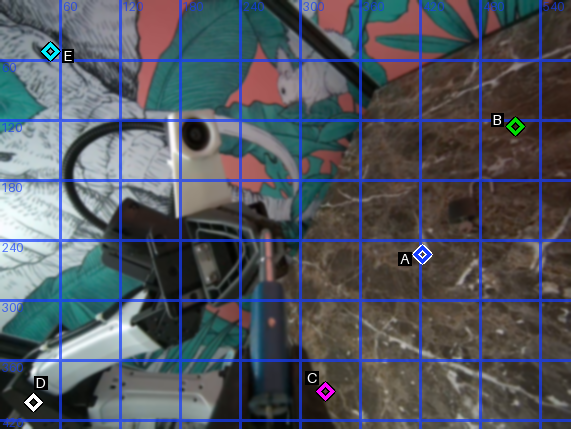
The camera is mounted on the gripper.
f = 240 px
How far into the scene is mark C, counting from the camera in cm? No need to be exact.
41 cm
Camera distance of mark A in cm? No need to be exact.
38 cm
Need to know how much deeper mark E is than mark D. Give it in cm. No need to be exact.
22 cm
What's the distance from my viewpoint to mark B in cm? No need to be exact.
36 cm
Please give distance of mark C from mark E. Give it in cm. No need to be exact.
84 cm
